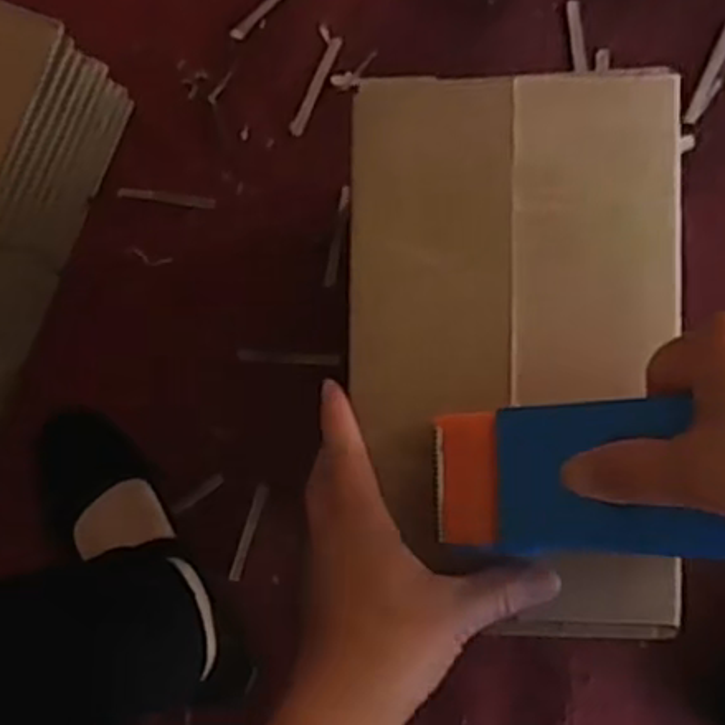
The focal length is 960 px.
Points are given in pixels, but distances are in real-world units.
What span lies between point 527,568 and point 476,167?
0.183m

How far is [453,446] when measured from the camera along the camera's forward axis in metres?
0.430

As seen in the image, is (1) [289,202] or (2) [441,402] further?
(1) [289,202]

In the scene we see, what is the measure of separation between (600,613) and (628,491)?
0.390 feet

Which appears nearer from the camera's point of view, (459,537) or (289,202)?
(459,537)

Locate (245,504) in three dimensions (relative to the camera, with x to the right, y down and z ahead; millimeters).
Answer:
(-89, 107, 705)

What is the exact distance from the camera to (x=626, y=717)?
68.0 cm

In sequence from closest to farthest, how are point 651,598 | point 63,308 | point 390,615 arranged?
point 390,615 < point 651,598 < point 63,308

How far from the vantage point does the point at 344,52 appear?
2.423ft

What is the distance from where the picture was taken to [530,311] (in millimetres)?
459

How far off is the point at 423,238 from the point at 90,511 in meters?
0.337

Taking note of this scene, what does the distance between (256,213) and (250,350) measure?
103 millimetres

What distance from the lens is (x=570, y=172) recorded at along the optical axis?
462 mm

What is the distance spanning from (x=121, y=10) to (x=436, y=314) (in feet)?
1.447

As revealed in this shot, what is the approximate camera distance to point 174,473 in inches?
27.50

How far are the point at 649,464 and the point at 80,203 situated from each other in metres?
0.500

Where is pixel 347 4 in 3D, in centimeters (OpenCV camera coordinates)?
(-1.6, -26.1, 73.9)

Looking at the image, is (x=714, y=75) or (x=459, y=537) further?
(x=714, y=75)

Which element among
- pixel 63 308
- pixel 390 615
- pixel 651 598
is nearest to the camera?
pixel 390 615

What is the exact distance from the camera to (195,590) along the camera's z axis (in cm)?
61.4

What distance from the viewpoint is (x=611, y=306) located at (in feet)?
1.499

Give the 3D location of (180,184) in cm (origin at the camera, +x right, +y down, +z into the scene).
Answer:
(-13.9, -13.3, 72.5)

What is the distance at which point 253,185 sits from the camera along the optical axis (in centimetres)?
73.2
